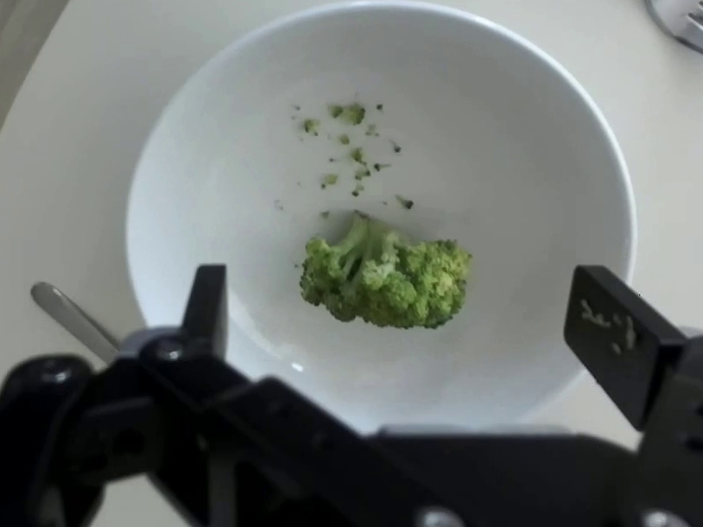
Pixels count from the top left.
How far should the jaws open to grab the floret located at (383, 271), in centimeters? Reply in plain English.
The width of the floret located at (383, 271) is 4.1 centimeters.
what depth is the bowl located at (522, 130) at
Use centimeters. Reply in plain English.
The bowl located at (522, 130) has a depth from the camera of 23.6 centimeters.
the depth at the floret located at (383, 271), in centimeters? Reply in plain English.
Seen from the camera, the floret located at (383, 271) lies at a depth of 26.0 centimeters.
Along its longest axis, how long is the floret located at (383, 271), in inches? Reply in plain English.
In the real world, the longest dimension of the floret located at (383, 271) is about 2.8 inches.
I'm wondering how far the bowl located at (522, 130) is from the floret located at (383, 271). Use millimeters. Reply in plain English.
Measured point to point, the floret located at (383, 271) and the bowl located at (522, 130) are 76 millimeters apart.
